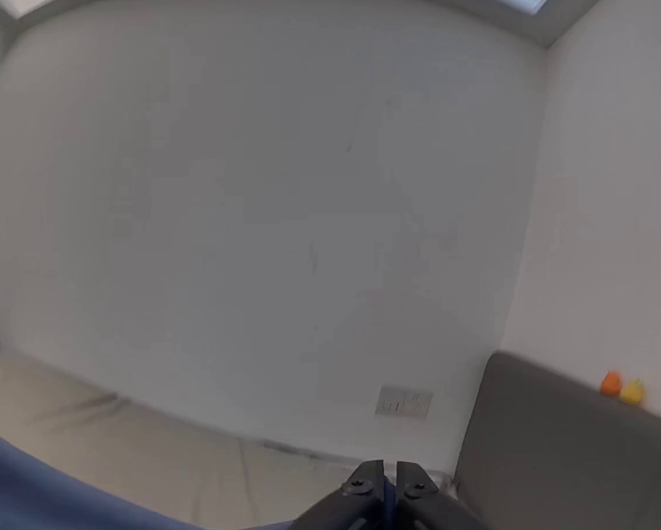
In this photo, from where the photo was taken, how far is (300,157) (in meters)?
1.062

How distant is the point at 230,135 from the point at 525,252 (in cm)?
106.7

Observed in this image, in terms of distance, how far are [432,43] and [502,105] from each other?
0.357 m

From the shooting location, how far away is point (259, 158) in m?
1.083

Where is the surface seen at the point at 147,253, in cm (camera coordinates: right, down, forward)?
(-67.4, -6.4, 112.0)

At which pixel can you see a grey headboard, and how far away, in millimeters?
(650, 501), 248 millimeters

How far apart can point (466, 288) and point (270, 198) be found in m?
0.679

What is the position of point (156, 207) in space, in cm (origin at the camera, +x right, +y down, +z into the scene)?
(-64.5, -22.8, 112.9)

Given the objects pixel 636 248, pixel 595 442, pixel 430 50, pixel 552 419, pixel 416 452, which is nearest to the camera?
pixel 595 442

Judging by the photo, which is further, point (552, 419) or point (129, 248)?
point (129, 248)

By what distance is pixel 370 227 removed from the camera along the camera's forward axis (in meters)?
1.005

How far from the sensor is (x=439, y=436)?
893mm

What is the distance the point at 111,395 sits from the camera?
966mm

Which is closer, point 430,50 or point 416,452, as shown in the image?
point 416,452

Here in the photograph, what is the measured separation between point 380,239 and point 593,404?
74.1 centimetres

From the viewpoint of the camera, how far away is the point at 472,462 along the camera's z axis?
83.9 centimetres

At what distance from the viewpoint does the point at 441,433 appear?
2.930ft

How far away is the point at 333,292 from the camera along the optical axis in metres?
1.004
